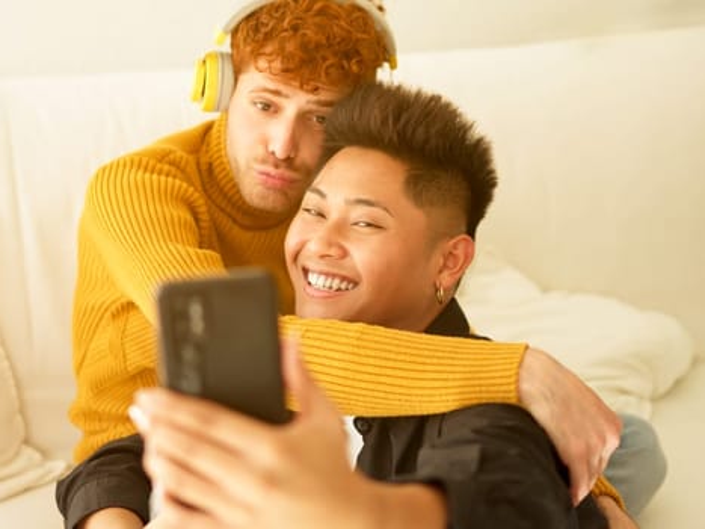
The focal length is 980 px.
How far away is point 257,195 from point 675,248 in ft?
3.13

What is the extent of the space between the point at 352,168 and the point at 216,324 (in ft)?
2.25

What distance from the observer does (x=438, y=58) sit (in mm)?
1969

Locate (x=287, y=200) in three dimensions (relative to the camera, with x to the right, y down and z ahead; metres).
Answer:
(-0.10, -0.10, 1.45)

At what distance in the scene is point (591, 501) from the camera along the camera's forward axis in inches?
47.1

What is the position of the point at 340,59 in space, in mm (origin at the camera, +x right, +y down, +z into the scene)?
(-17, -288, 1374)

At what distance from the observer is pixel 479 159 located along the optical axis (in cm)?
130

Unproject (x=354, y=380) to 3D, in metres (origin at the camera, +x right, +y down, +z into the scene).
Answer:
(0.00, 0.13, 1.07)

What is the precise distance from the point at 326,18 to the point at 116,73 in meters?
0.67

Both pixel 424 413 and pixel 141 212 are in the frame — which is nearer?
pixel 424 413

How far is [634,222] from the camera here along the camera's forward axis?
195 cm

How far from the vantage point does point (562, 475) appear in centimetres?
104

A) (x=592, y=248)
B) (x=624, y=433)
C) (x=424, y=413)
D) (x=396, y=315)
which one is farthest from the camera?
(x=592, y=248)

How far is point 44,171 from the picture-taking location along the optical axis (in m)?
1.66

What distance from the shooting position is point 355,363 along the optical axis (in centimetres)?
107

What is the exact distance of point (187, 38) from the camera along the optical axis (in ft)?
6.73

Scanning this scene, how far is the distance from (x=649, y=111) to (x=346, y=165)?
3.15 feet

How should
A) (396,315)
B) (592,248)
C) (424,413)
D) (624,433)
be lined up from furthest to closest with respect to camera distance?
(592,248) → (624,433) → (396,315) → (424,413)

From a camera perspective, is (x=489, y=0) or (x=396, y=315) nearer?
(x=396, y=315)

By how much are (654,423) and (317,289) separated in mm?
842

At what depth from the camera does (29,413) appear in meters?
1.63

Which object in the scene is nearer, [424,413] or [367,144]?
[424,413]

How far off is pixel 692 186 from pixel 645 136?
138 millimetres
